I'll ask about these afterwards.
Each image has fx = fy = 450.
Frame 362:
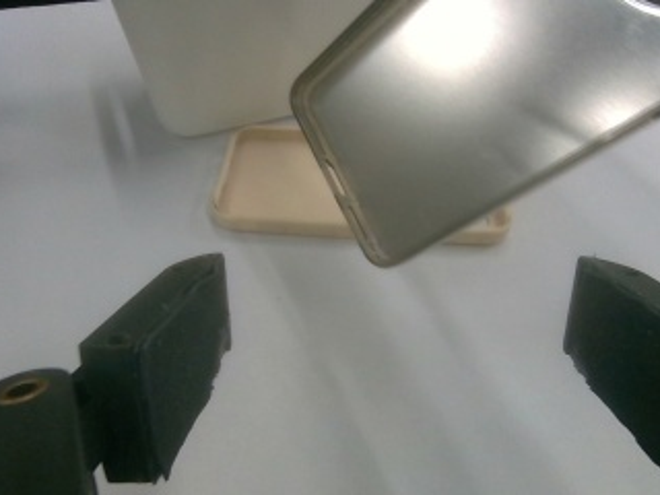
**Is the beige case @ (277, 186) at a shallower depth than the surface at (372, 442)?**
no

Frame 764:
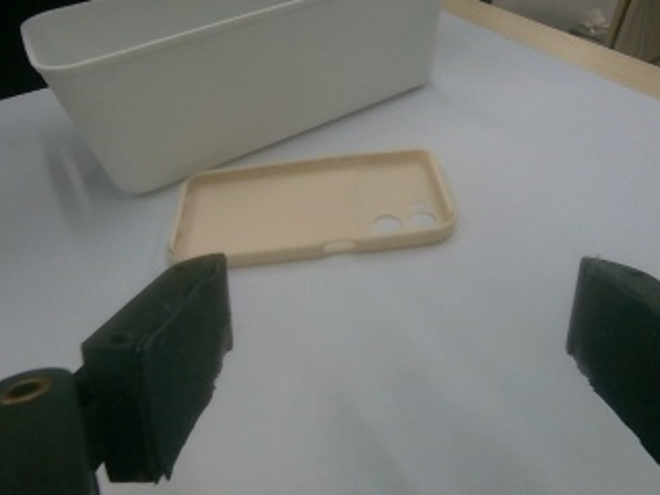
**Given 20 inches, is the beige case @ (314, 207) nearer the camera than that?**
yes

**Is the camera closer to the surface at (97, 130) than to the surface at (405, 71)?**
yes

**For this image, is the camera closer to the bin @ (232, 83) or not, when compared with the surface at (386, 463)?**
no

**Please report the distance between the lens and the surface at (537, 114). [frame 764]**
roughly 13.2 inches

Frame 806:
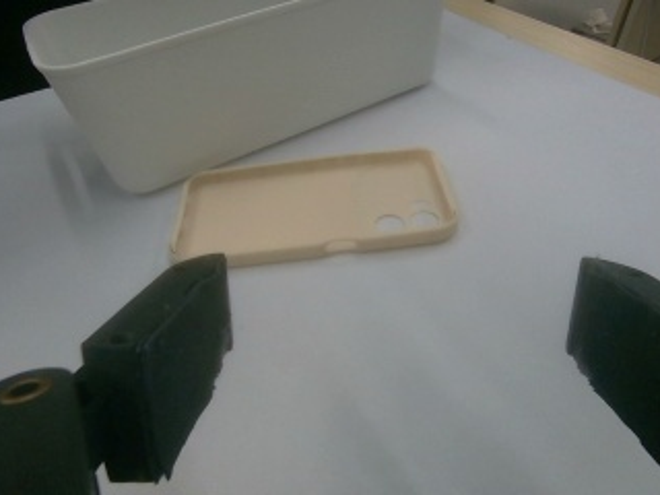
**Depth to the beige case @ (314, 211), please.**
roughly 11.1 inches

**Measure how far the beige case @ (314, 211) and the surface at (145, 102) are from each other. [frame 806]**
roughly 4.6 inches

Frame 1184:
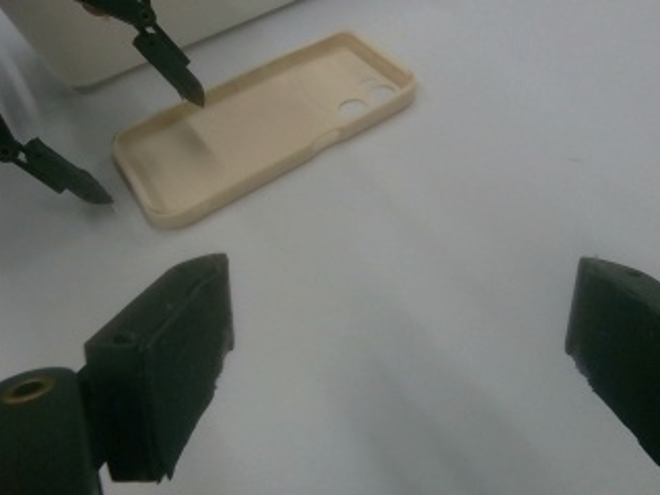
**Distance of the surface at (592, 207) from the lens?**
roughly 8.2 inches

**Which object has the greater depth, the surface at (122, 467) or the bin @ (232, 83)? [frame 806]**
the bin @ (232, 83)

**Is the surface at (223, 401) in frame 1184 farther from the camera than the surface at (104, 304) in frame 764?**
no

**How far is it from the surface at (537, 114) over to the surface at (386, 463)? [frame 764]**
roughly 11.1 inches

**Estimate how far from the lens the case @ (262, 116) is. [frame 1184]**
roughly 10.6 inches

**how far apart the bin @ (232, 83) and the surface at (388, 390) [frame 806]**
roughly 8.2 inches

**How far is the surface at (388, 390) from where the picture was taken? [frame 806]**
roughly 7.8 inches

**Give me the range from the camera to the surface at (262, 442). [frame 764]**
roughly 7.5 inches

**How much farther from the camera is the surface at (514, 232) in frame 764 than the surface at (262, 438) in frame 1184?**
3.4 inches

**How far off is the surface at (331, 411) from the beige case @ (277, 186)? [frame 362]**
roughly 5.3 inches

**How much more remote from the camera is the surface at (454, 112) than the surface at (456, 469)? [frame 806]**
roughly 6.7 inches

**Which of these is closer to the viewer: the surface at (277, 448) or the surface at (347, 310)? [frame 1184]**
the surface at (277, 448)

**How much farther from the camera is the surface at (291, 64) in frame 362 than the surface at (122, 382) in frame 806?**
8.3 inches

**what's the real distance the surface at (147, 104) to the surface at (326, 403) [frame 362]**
roughly 9.5 inches

